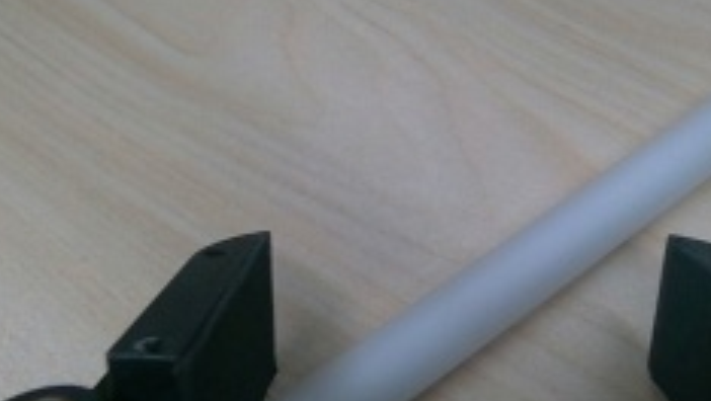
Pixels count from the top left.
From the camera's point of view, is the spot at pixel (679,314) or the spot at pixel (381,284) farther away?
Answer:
Of the two, the spot at pixel (381,284) and the spot at pixel (679,314), the farther is the spot at pixel (381,284).
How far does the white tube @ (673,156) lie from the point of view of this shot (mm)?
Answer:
As far as I can tell, the white tube @ (673,156) is 117 millimetres from the camera.
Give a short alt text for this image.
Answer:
Pale rod on a table between black gripper fingers
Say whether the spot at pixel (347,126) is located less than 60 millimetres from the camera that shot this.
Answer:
No.
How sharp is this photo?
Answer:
Soft and somewhat blurry
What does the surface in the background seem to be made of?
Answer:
It seems to be light-coloured wood or a wood-grain laminate.
